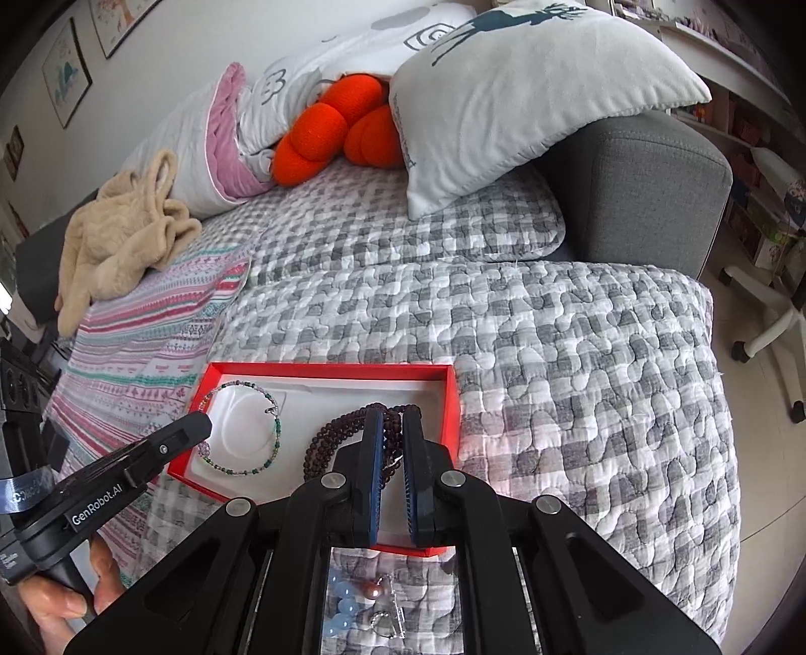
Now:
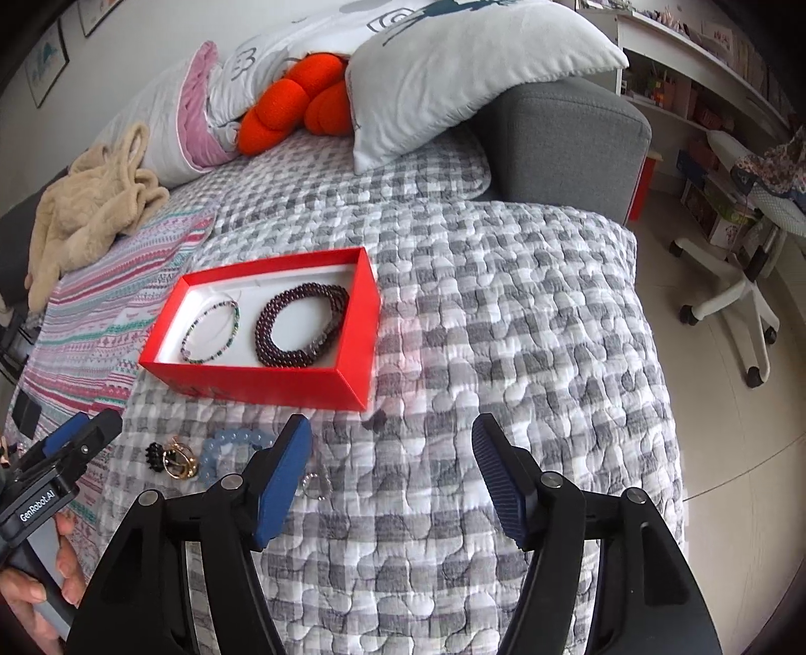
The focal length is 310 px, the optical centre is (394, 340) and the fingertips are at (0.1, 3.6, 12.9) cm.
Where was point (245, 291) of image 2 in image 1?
[291, 395]
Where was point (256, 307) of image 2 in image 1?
[304, 424]
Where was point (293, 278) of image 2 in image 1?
[354, 391]
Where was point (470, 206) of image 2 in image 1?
[552, 272]
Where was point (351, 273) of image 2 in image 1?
[433, 398]
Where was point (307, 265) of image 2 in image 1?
[371, 379]
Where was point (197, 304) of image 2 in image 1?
[231, 395]
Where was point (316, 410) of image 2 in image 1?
[386, 553]
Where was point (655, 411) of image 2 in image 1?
[729, 518]
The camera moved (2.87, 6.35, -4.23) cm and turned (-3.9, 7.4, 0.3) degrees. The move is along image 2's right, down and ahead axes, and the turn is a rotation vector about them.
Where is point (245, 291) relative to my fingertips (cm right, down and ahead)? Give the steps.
In image 1: (291, 395)
Lens distortion: too large to triangulate
Estimated depth ~ 22.9 cm
Right of the camera ~ -12.1 cm
Down from the camera ~ -3.9 cm
Offset = (right, down, depth) - fingertips = (-12.1, -3.9, 22.9) - (0.1, 3.6, 12.9) = (-12.2, -7.5, 10.0) cm
Between the fingers? no
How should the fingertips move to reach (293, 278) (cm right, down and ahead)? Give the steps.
In image 1: (354, 391)
Lens distortion: small
Corrected for the turn = (354, 391) rotated by (3.9, -7.4, -0.3) degrees = (313, 371)
Parallax in y = 371 - 278 = 93 px
Pixels from centre = 371 - 340 = 31 px
Depth = (focal length * move down - pixels from centre * move ahead) / parallax = (310 * 6.35 - 31 * (-4.23)) / 93 = (1968.5 - (-131.13)) / 93 = 2099.63 / 93 = 22.6 cm
Right of the camera ~ -7.7 cm
Down from the camera ~ -4.7 cm
Offset = (right, down, depth) - fingertips = (-7.7, -4.7, 22.6) - (0.1, 3.6, 12.9) = (-7.8, -8.3, 9.7) cm
Between the fingers? no
